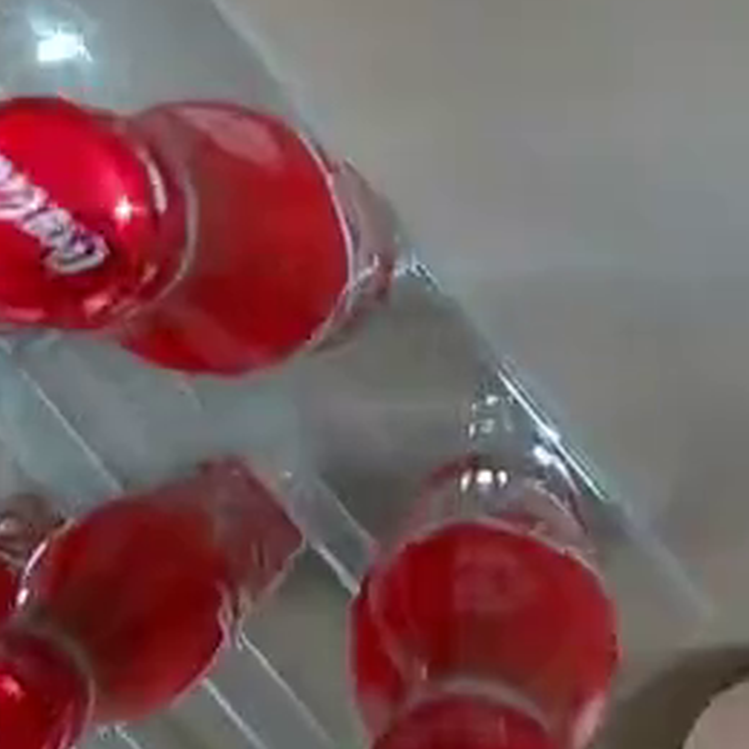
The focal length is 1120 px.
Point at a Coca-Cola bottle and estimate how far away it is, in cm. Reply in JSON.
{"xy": [462, 730], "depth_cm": 14.2}
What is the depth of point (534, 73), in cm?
45.3
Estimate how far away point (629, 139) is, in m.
0.455
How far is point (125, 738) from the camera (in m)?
0.478
